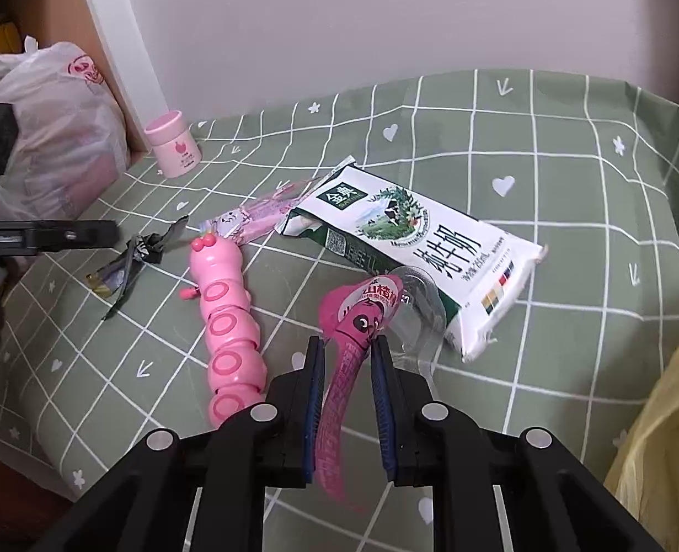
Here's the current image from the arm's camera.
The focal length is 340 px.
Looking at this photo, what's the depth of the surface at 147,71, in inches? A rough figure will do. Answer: Approximately 14 inches.
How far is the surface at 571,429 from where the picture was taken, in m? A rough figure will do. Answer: Close to 0.13 meters.
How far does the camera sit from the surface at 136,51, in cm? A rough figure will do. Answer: 33 centimeters from the camera.
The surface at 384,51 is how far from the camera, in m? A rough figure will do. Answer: 0.26 meters from the camera.
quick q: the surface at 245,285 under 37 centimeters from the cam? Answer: Yes
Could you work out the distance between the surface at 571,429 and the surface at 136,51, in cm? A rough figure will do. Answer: Looks like 59 centimeters.
